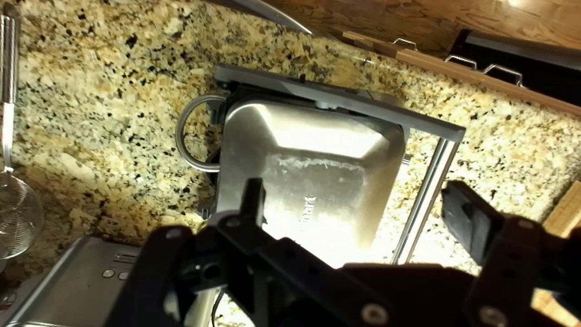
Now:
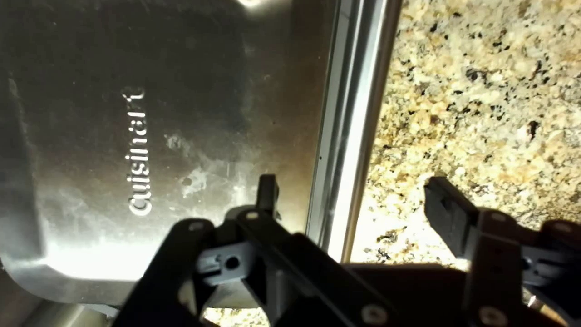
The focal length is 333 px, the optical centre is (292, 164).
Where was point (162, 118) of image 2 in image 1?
[320, 207]
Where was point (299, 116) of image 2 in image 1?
[378, 205]
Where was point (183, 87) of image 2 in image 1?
[333, 196]
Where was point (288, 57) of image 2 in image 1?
[379, 183]
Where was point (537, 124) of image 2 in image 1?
[497, 192]
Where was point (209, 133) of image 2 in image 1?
[339, 214]
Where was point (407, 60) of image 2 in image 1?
[425, 153]
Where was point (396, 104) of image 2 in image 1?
[415, 176]
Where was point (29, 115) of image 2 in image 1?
hidden
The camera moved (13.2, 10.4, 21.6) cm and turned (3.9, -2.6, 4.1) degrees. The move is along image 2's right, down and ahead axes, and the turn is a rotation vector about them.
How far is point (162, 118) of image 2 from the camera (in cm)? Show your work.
In image 1: (320, 207)
Lens distortion: small
Without the rotation = (320, 207) rotated by (-3.9, 2.6, -4.1) degrees = (340, 228)
Parallax in x = 340 - 162 = 178 px
Pixels from centre = 340 - 292 = 48 px
Depth = (focal length × move right - pixels from centre × move ahead) / parallax = (333 × 13.2 - 48 × 21.6) / 178 = (4395.6 - 1036.8) / 178 = 3358.8 / 178 = 18.9 cm
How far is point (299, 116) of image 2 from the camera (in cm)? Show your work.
In image 1: (378, 205)
Lens distortion: small
Without the rotation = (378, 205) rotated by (-3.9, 2.6, -4.1) degrees = (399, 222)
Parallax in y = 222 - 116 = 106 px
Pixels from centre = 222 - 164 = 58 px
Depth = (focal length × move down - pixels from centre × move ahead) / parallax = (333 × 10.4 - 58 × 21.6) / 106 = (3463.2 - 1252.8) / 106 = 2210.4 / 106 = 20.9 cm
